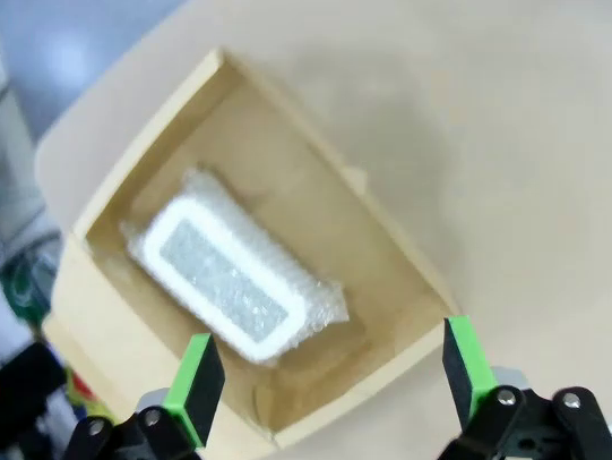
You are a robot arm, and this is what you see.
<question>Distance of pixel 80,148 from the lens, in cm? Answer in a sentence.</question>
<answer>Pixel 80,148 appears at a camera distance of 37.3 centimetres.</answer>
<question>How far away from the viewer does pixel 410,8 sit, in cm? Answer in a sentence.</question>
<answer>The distance from the camera to pixel 410,8 is 28.6 centimetres.</answer>
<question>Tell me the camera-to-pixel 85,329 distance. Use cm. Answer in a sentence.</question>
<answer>Looking through the camera, pixel 85,329 is about 35.7 centimetres away.</answer>
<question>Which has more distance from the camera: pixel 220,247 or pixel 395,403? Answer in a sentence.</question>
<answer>Measured from the camera, the farther of pixel 395,403 and pixel 220,247 is pixel 395,403.</answer>
